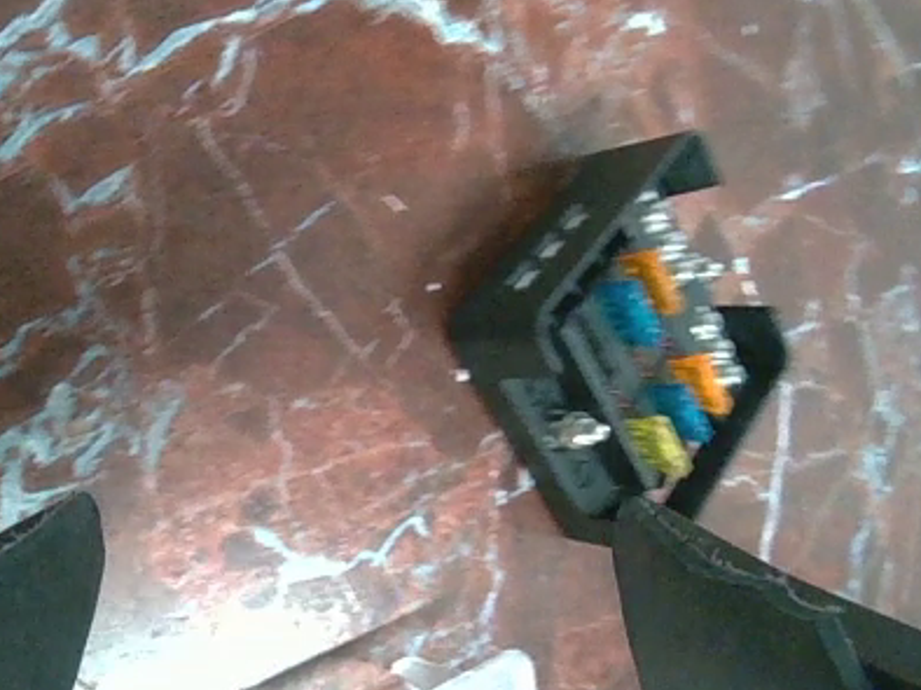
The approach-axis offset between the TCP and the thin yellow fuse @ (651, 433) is 6.5 centimeters.
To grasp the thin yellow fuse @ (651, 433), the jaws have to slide right.
